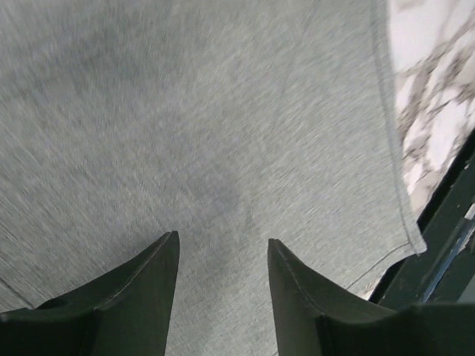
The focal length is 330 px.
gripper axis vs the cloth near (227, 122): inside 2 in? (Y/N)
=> Y.
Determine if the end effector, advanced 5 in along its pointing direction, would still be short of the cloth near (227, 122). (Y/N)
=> N.
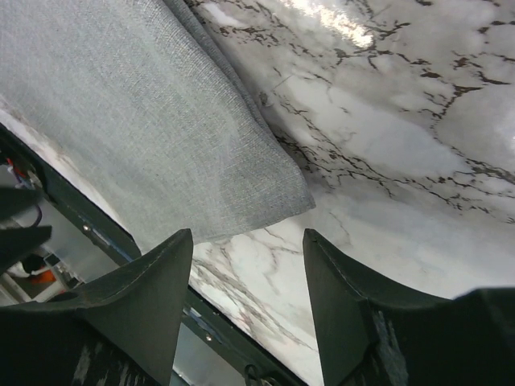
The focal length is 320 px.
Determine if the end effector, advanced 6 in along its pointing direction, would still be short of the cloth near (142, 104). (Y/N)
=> N.
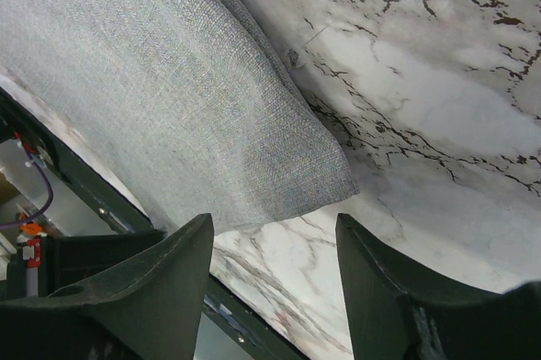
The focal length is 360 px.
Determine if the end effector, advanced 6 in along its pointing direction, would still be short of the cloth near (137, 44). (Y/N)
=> N.
